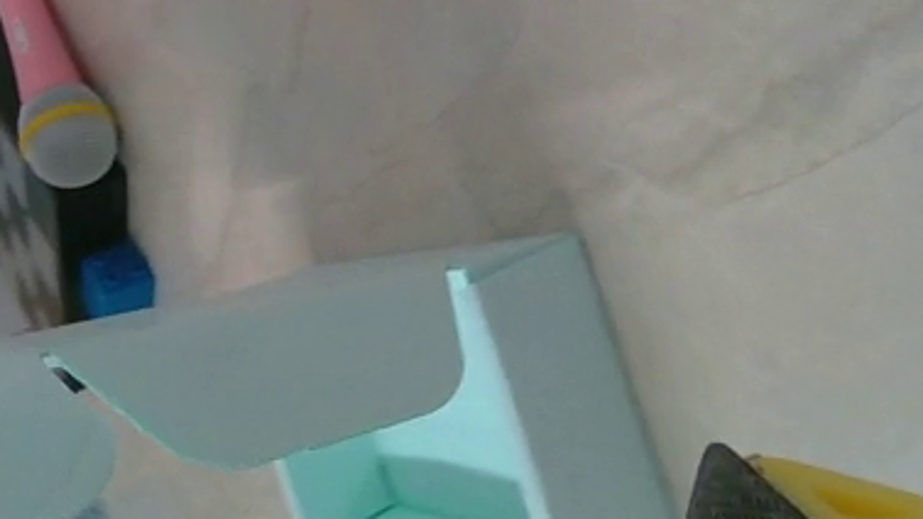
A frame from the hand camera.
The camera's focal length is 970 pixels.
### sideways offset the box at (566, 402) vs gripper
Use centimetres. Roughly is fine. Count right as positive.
6

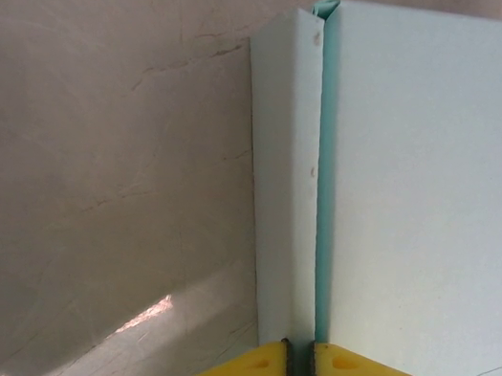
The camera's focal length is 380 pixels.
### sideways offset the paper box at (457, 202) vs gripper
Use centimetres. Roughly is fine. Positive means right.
4

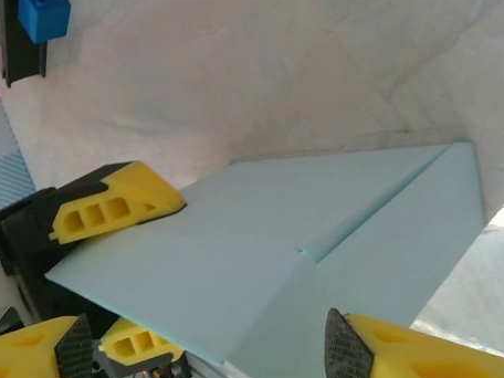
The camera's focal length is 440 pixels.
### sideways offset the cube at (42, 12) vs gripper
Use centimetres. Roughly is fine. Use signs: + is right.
-14

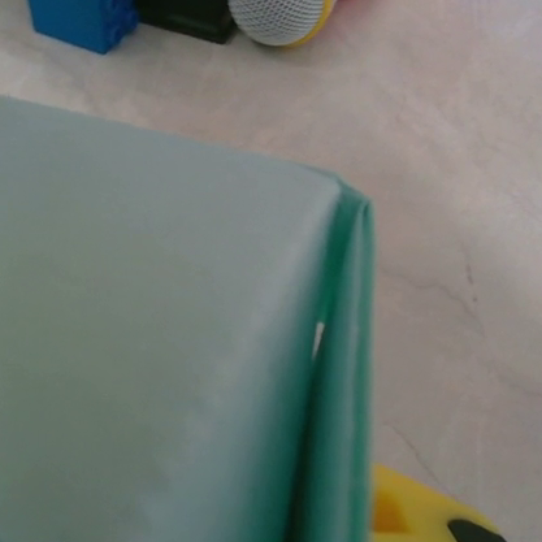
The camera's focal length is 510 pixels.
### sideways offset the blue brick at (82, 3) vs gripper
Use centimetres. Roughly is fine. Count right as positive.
-8

